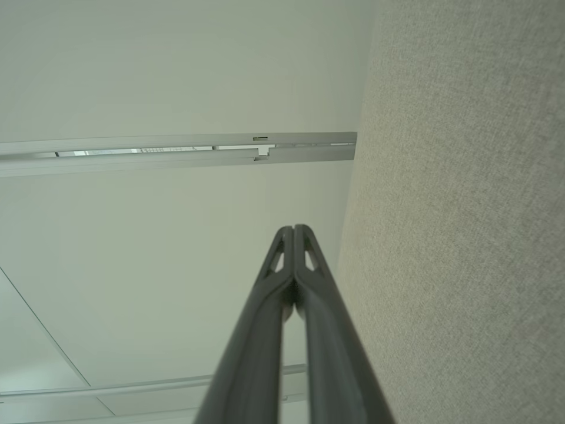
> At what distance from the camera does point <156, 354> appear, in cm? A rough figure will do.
Approx. 94 cm
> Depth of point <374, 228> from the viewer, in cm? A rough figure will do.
Approx. 32 cm
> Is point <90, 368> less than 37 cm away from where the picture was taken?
No
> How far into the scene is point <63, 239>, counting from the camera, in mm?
Approx. 680 mm
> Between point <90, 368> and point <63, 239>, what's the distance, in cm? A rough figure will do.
Approx. 52 cm
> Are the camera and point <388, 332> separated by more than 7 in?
Yes
